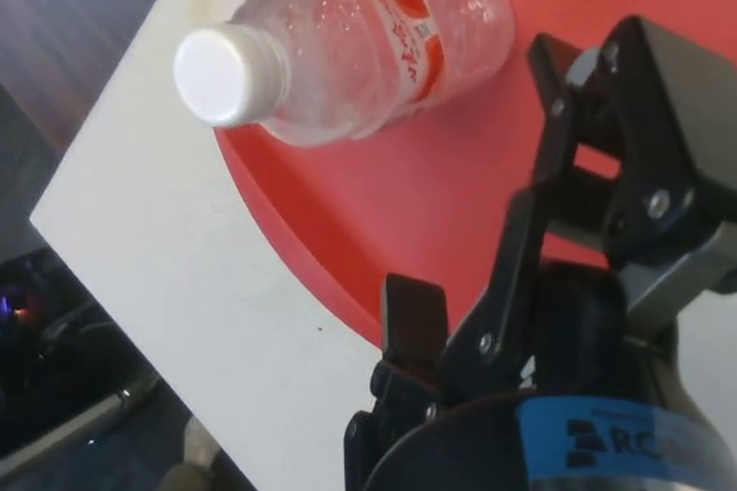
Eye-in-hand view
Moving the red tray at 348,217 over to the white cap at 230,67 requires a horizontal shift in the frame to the left.
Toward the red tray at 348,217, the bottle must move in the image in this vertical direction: down.
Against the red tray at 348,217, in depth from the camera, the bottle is closer.
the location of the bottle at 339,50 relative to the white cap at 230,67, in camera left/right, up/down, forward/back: 3 cm right, 2 cm up and 3 cm forward
